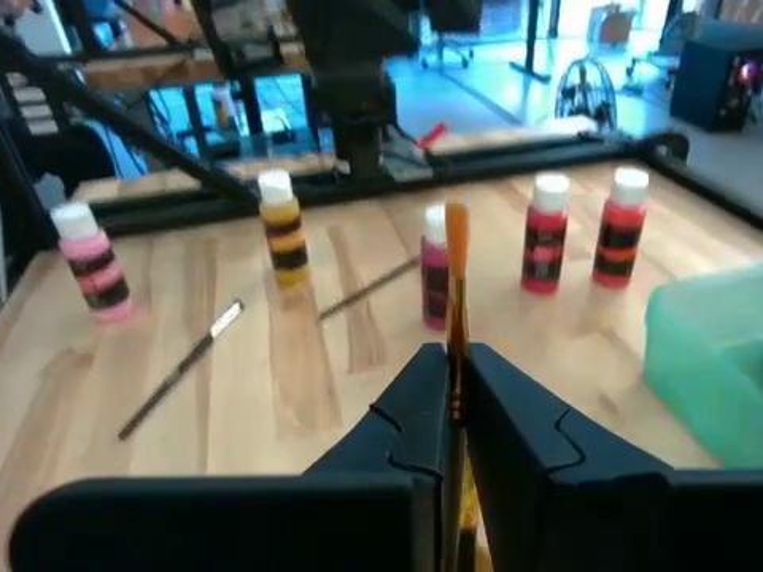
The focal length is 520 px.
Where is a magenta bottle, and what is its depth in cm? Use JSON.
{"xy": [86, 247], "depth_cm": 39.9}
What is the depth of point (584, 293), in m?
0.450
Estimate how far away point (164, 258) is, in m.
0.523
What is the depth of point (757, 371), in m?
0.362
